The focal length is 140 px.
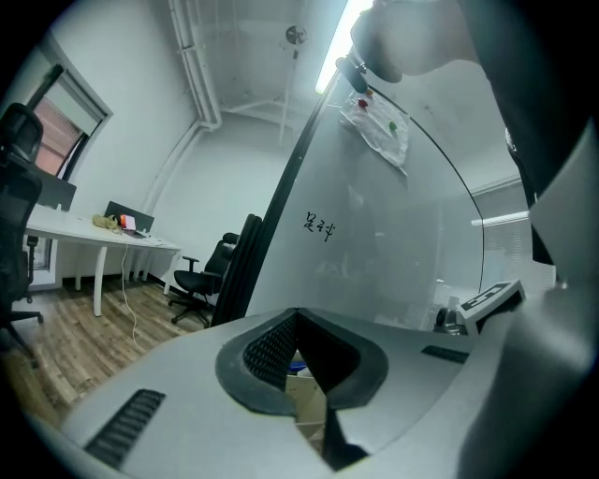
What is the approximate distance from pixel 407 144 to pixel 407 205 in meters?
0.198

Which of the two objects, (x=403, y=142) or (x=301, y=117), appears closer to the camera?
(x=403, y=142)

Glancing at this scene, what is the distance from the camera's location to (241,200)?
196.1cm

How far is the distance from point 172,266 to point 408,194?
2.672 m

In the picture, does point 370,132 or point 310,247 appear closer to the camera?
point 310,247

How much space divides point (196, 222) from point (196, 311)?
1259 millimetres

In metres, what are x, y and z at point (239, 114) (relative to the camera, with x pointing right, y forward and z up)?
(-1.080, 2.022, 2.348)

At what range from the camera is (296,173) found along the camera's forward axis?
0.205m

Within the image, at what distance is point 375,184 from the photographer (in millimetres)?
240

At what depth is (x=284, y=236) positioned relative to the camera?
0.638ft

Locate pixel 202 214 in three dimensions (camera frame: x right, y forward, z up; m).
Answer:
(-1.388, 1.847, 0.372)

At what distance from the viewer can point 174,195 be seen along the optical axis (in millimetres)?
1763

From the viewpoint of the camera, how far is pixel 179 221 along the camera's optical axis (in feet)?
5.812

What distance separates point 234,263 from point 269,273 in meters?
0.048

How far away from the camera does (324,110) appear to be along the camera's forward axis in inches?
9.09

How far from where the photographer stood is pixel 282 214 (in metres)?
0.196

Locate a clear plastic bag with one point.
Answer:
[380,123]

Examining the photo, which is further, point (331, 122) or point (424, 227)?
point (424, 227)
